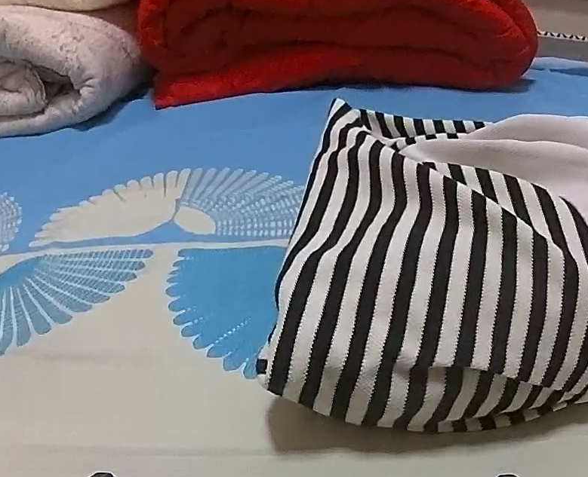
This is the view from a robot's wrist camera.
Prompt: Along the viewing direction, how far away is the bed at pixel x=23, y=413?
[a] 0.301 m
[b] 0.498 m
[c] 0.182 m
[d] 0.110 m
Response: a

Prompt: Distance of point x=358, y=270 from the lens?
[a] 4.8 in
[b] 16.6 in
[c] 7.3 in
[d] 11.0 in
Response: d

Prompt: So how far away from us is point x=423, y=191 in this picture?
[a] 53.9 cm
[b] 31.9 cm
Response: b

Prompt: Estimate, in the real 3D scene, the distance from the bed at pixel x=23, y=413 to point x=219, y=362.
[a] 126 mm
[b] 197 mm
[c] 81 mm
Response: a

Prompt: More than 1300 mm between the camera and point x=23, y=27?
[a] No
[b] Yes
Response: a

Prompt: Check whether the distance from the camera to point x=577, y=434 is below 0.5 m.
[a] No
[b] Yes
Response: b

